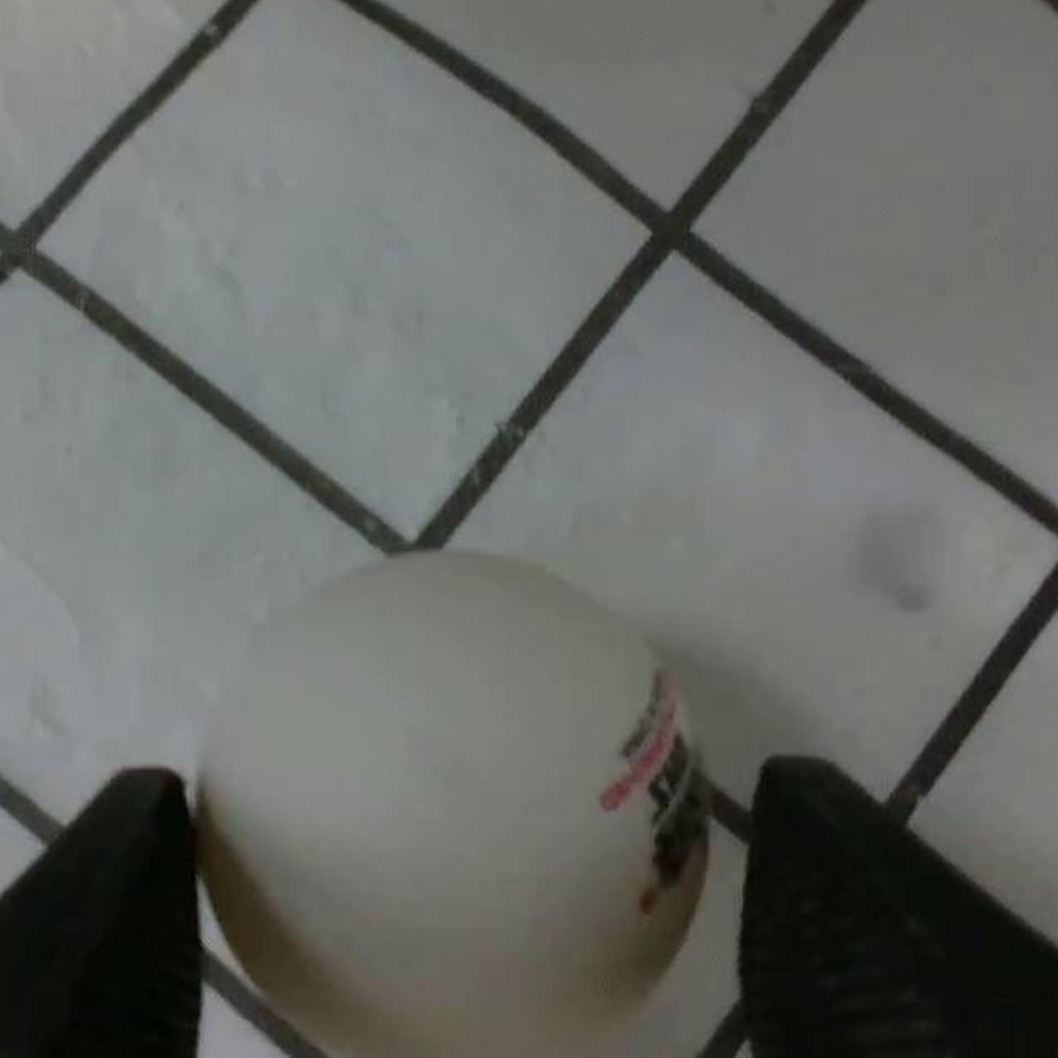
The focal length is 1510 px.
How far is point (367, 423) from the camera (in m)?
0.142
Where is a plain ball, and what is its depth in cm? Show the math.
Location: (448, 768)
Edge pixels: (201, 805), (705, 805)
Apparent span = 705 − 201 = 504 px
Real span ≈ 3.8 cm
Depth = focal length × real span ÷ apparent span = 1510 × 3.8 ÷ 504 = 11.4 cm
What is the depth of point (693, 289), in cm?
14.3
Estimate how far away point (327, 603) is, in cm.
12.0
